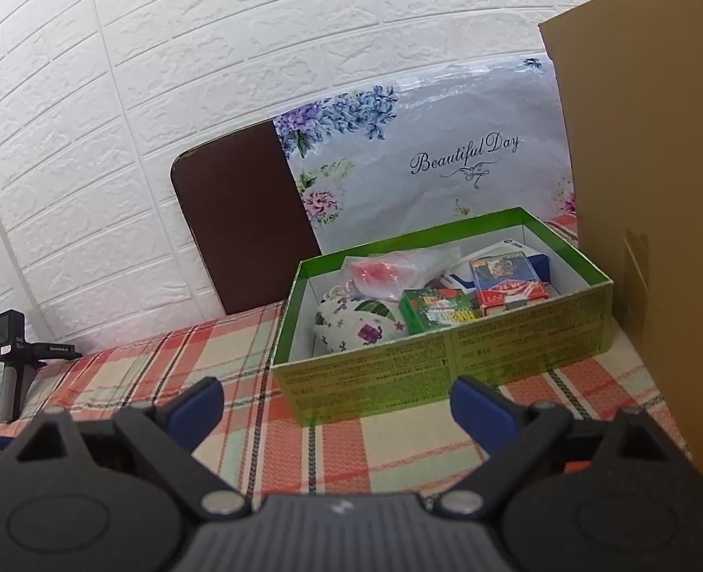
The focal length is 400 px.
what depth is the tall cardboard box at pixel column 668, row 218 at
That's 0.194 meters.
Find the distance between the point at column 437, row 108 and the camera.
Depth: 0.508 meters.
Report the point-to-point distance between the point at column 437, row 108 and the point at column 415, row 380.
Roughly 0.383 meters.
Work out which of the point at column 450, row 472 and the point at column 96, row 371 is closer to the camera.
It looks like the point at column 450, row 472 is nearer.
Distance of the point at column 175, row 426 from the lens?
0.095 meters.
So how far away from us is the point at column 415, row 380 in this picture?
I'd say 0.302 meters.
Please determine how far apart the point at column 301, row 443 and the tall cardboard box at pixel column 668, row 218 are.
~0.317 meters
